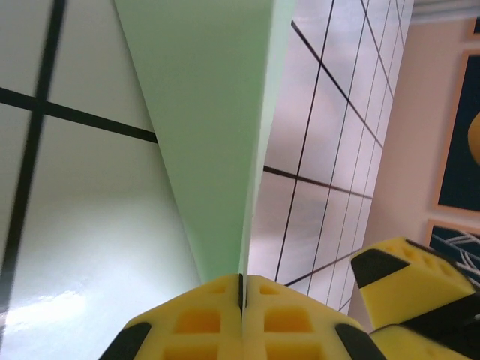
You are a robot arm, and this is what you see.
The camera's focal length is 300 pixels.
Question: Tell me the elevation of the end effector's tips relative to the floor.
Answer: Approximately 55 millimetres.

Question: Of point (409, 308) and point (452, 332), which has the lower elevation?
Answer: Point (409, 308).

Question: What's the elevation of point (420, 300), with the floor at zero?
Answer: Approximately 104 millimetres.

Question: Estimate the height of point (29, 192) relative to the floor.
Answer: Approximately 0 millimetres.

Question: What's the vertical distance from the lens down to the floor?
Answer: Approximately 100 millimetres.

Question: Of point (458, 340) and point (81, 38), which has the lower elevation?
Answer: Point (81, 38).

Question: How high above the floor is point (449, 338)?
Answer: Approximately 121 millimetres.

